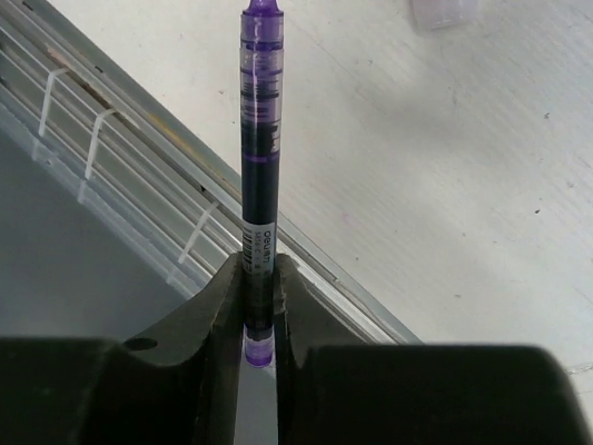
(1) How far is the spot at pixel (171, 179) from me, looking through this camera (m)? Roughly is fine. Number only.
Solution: 0.30
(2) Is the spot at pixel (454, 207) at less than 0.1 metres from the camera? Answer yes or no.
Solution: No
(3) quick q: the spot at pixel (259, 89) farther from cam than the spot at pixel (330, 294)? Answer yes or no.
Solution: No
